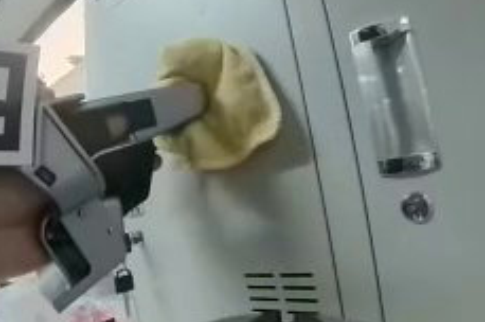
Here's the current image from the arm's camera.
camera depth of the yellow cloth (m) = 0.242
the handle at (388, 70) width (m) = 0.043
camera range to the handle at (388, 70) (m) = 0.211
